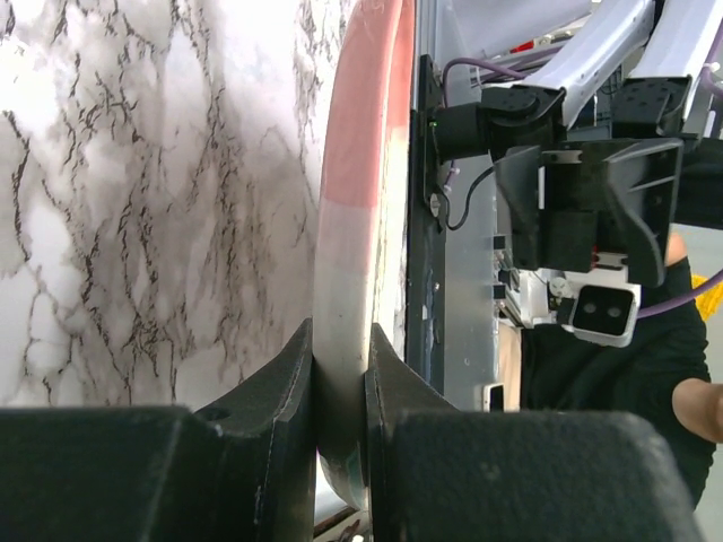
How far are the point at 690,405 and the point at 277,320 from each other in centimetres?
117.3

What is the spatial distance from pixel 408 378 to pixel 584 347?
4.308 feet

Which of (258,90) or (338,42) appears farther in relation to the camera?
(338,42)

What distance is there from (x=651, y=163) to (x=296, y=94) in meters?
0.232

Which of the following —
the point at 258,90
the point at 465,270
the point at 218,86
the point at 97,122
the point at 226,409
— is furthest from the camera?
the point at 465,270

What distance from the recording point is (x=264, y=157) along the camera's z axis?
24.4 centimetres

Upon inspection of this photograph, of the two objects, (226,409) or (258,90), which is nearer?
(226,409)

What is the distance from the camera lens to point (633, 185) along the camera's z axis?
26.9cm

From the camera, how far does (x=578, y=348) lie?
124.5 cm

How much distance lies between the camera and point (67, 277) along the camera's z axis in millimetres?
143

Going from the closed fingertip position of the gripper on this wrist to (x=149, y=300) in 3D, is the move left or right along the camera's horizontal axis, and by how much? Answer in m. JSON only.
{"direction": "left", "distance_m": 0.077}

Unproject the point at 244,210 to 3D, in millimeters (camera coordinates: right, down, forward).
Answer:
(-61, -34, 226)

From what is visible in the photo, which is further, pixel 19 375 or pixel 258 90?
pixel 258 90

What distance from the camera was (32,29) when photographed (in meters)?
0.138

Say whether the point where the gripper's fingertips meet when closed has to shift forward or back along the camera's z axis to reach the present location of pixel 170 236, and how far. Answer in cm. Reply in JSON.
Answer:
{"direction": "forward", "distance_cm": 3.3}

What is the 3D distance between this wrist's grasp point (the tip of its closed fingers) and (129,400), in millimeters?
85

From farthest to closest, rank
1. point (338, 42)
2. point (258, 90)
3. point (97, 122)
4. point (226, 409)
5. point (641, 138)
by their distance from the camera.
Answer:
point (641, 138) > point (338, 42) > point (258, 90) > point (97, 122) > point (226, 409)

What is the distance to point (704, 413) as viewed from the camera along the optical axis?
39.66 inches

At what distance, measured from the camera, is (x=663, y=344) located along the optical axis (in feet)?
3.798

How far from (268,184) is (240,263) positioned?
51 millimetres

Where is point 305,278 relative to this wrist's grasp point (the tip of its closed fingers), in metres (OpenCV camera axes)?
(-0.030, -0.018, 0.127)

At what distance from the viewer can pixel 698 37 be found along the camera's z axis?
1.426 feet

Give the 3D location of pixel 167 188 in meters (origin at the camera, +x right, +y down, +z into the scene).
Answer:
(-0.081, -0.037, 0.182)

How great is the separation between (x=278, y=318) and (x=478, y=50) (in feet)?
2.463

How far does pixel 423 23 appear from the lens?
1.802 feet

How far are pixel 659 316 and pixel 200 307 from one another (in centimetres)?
131.9

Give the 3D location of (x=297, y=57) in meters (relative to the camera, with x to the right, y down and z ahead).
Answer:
(-0.043, -0.140, 0.280)
